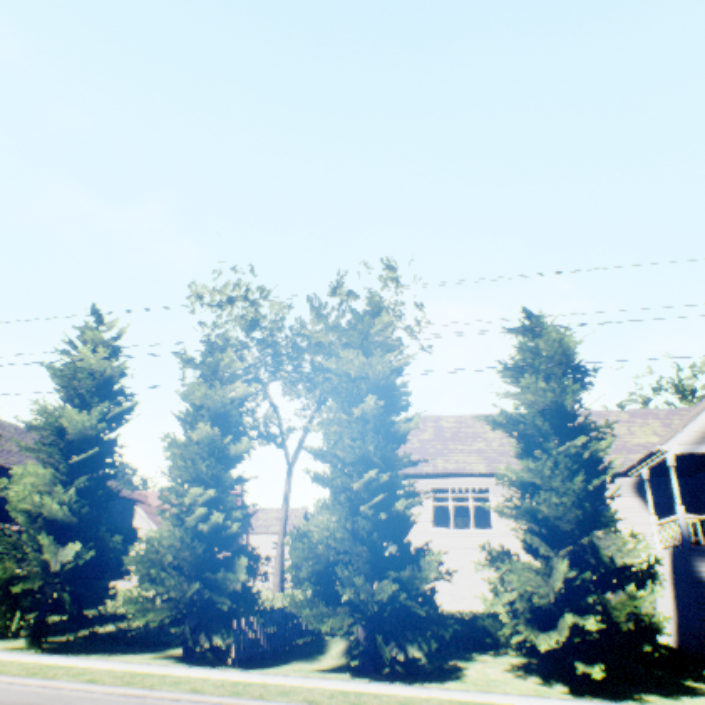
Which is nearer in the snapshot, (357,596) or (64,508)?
(357,596)

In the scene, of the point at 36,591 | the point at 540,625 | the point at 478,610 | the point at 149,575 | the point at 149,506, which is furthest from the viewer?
the point at 149,506

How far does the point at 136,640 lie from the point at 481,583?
1459 cm

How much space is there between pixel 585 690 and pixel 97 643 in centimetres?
1592

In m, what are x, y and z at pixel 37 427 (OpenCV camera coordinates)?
(-11.36, 2.80, 18.59)

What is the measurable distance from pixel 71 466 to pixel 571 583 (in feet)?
54.7

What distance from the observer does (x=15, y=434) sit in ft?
127

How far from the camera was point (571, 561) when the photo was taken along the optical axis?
15.1 meters

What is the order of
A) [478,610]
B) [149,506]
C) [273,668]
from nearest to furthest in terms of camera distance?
[273,668], [478,610], [149,506]

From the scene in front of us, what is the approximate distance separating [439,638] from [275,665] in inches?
207

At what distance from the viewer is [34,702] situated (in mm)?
10200

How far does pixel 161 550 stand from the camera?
17.1 metres

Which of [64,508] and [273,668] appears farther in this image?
[64,508]

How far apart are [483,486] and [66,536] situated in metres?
17.9

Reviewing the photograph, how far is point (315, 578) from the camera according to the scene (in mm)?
15409

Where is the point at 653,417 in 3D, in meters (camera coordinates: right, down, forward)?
(15.98, 3.66, 29.38)

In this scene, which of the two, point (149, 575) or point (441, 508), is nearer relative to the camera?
point (149, 575)

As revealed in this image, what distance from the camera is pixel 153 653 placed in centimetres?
1683

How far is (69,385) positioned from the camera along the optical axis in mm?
19034

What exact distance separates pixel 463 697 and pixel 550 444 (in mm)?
6780

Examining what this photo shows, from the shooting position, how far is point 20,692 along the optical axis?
11.0m

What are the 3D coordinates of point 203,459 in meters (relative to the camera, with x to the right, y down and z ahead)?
(-5.04, 3.68, 17.58)

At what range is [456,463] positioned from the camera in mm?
26668
